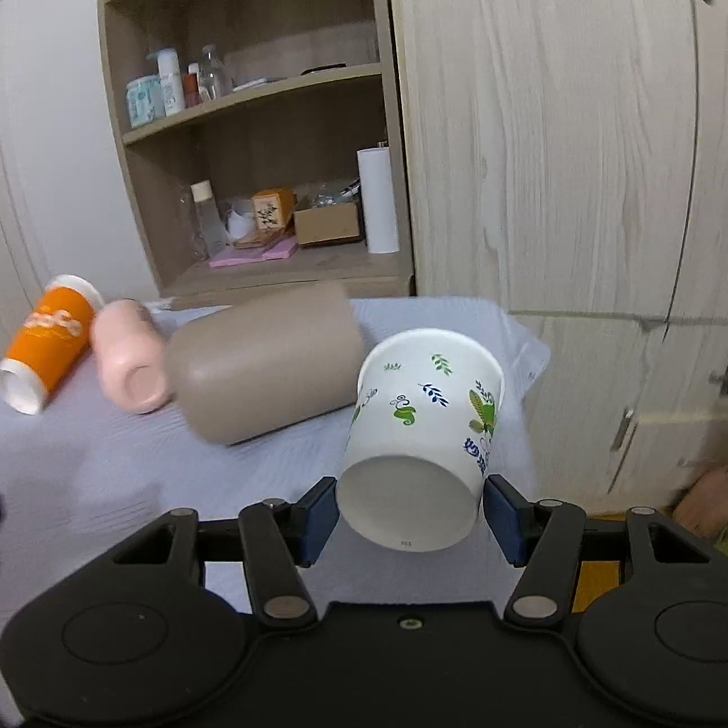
[request] If a wiper moved rightward across the whole photo, which would it pass later, the white paper cup at [432, 388] or the pink cup at [127, 345]?
[reply] The white paper cup.
[request] To put the white paper cup at [432, 388] on the opposite side of the pink cup at [127, 345] in the camera's view, should it be moved right or left?
[reply] Left.
[request] Is `depth(the white paper cup at [432, 388]) - depth(the pink cup at [127, 345])` positive or negative?
[reply] Negative.
[request] Would the orange paper cup at [52, 337] need a longer hook than the white paper cup at [432, 388] to pull it in to the camera?
[reply] Yes.
